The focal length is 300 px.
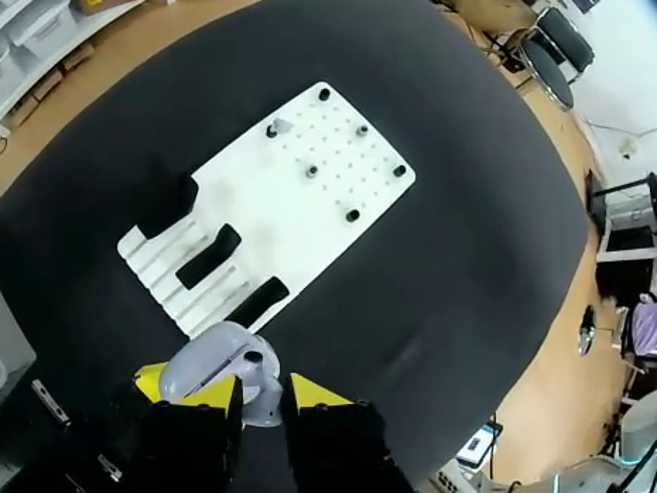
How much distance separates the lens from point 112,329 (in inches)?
9.34

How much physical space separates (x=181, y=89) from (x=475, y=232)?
0.394 meters

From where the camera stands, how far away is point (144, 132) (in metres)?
0.269

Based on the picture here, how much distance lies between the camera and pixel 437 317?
12.82 inches

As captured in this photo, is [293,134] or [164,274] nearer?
[164,274]

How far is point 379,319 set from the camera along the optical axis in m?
0.307

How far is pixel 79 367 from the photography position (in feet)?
0.719

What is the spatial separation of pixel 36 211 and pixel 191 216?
212 mm

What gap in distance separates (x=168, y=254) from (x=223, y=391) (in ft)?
0.697

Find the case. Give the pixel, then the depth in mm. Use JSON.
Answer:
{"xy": [215, 359], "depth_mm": 102}

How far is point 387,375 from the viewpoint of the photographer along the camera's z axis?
0.997 ft

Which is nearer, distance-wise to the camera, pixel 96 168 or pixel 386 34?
pixel 96 168

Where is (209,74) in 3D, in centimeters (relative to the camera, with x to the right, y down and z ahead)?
(-13.0, -21.0, 29.4)

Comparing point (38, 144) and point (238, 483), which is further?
point (38, 144)

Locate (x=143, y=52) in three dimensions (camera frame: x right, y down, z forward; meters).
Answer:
(-0.805, -0.953, 0.990)

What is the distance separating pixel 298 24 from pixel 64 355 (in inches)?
20.19

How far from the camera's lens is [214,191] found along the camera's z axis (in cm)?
27.3

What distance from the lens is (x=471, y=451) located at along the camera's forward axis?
77.2cm
